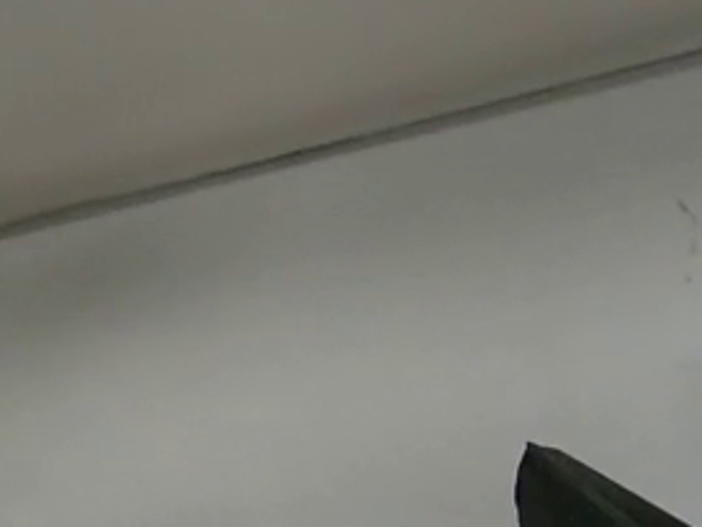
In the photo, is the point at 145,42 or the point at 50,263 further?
the point at 50,263

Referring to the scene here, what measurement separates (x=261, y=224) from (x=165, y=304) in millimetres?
94

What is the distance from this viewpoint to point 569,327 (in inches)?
24.23

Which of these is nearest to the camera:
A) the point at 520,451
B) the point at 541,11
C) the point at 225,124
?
the point at 520,451

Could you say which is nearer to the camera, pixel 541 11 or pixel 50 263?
pixel 541 11

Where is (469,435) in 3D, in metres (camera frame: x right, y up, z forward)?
(0.069, -0.101, 0.596)

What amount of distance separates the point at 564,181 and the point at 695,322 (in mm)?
143

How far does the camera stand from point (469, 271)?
672 millimetres

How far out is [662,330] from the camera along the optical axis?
59.1 cm

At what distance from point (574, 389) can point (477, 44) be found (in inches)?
10.63

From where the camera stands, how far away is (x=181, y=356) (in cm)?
72.6

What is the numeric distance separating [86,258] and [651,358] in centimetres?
46.8

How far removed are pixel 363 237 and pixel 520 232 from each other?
0.371 feet

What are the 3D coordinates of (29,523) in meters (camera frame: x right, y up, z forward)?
(-0.225, -0.182, 0.684)

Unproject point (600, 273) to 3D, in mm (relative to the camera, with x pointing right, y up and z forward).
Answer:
(150, -7, 631)

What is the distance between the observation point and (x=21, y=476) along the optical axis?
28.08 inches

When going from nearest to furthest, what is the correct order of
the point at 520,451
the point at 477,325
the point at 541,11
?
the point at 520,451
the point at 477,325
the point at 541,11

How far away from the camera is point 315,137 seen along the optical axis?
0.81 meters

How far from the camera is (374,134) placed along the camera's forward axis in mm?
795

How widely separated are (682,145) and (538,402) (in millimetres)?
199

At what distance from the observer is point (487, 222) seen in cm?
69.1

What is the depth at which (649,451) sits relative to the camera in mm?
549
